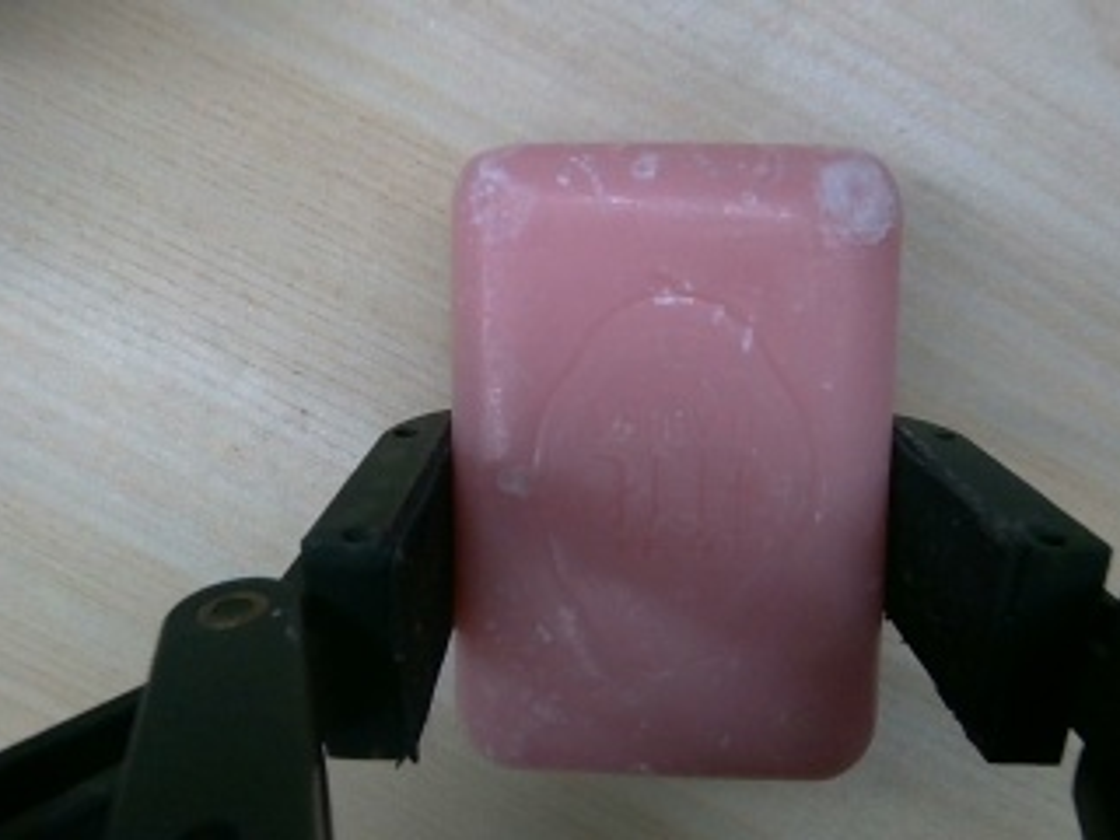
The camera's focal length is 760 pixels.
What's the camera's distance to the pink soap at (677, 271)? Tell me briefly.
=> It's 7.9 cm away.
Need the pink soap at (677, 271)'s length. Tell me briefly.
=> Approximately 7.0 cm.
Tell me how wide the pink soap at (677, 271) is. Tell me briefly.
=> About 4.8 cm, judging by the image.
